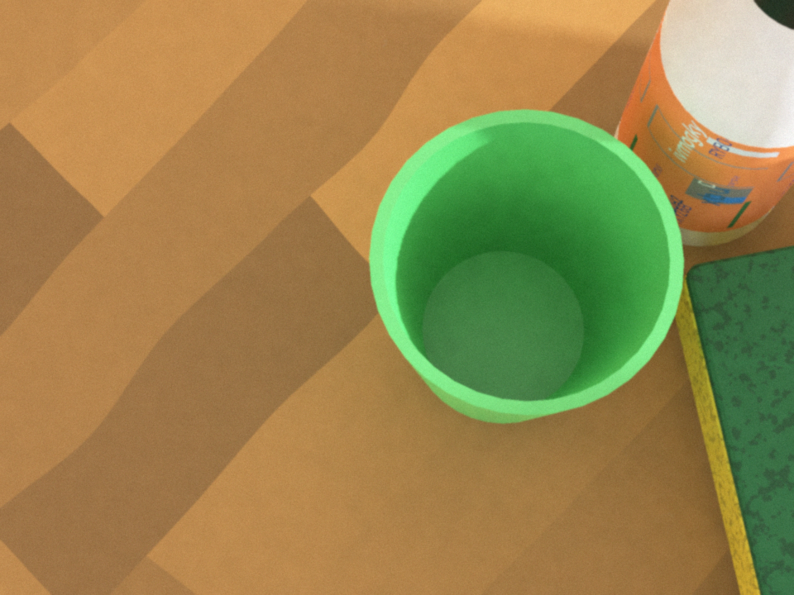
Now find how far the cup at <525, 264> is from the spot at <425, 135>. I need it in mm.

46

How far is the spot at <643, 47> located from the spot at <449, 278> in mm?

85

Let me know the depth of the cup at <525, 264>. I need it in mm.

480

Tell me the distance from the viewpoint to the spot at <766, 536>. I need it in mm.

439

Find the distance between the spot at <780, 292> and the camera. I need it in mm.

452

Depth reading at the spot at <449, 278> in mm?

479

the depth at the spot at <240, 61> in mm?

496

